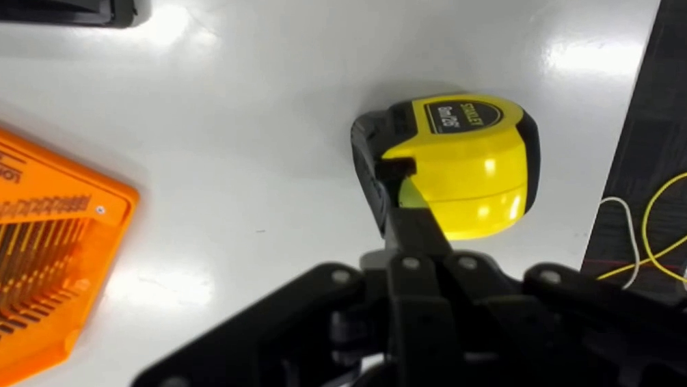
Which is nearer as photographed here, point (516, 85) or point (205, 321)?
point (516, 85)

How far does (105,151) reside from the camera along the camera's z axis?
261mm

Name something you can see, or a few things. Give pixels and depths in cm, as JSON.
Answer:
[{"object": "tray", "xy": [5, 172], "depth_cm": 24.4}, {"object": "case", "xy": [471, 182], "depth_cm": 21.1}, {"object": "table", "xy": [258, 165], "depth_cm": 27.2}]

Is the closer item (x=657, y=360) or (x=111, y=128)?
(x=657, y=360)

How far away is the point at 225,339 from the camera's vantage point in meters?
0.097

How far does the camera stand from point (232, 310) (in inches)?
12.00

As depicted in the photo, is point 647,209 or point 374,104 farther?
point 647,209

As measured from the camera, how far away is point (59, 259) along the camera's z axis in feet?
0.883

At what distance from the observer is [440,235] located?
0.149 metres

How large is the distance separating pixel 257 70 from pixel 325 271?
0.522ft

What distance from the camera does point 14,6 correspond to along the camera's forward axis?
0.207m

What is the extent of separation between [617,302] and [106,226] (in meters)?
0.240

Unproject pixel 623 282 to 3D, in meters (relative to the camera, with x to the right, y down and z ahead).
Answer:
(0.858, 0.271, 1.594)

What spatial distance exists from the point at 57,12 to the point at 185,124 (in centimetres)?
7.7

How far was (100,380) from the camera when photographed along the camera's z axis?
0.315 metres

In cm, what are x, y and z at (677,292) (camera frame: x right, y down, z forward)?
(103.2, 30.8, 162.1)

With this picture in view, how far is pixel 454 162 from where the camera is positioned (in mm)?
209

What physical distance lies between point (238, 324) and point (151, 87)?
18.6 cm
